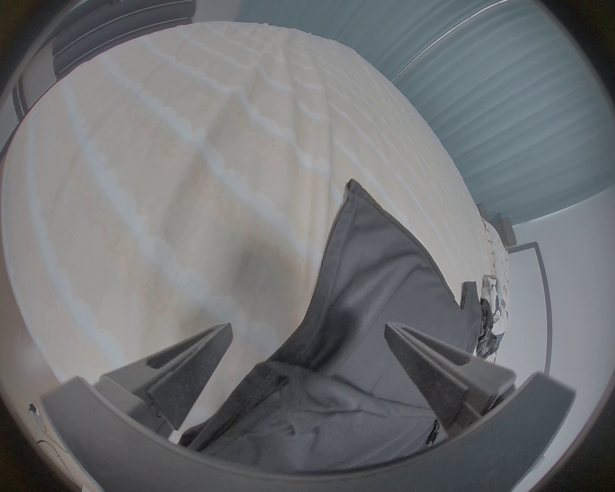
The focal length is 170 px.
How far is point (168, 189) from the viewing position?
3.70 inches

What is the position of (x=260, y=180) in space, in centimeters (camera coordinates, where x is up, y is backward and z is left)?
(5.6, -13.3, 3.9)

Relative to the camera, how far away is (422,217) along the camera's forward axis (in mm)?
266

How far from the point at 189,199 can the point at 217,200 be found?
2.0cm

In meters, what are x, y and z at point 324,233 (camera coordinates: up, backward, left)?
(0.011, -0.150, -0.016)

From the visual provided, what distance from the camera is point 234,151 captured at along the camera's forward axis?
0.126 metres

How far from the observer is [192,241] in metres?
0.099

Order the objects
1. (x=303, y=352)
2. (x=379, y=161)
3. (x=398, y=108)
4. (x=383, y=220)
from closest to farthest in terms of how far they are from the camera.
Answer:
(x=303, y=352) < (x=383, y=220) < (x=379, y=161) < (x=398, y=108)

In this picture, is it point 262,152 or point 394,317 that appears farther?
point 394,317

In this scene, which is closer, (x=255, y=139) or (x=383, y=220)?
(x=255, y=139)

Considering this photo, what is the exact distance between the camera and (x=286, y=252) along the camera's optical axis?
0.426 feet

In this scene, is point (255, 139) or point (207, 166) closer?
point (207, 166)

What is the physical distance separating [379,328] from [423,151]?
1.768 feet

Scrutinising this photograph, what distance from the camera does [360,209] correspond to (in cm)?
17.5

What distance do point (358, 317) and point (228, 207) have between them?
0.145 m

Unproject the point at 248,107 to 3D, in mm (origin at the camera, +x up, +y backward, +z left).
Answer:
(149, -142, 63)

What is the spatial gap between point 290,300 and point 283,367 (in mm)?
50

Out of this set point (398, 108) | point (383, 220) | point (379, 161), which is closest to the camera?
point (383, 220)

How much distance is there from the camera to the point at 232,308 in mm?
102

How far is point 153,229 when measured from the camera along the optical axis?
3.37 inches

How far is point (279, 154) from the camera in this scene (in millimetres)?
146

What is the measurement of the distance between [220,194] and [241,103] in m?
0.118

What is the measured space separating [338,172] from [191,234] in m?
0.159
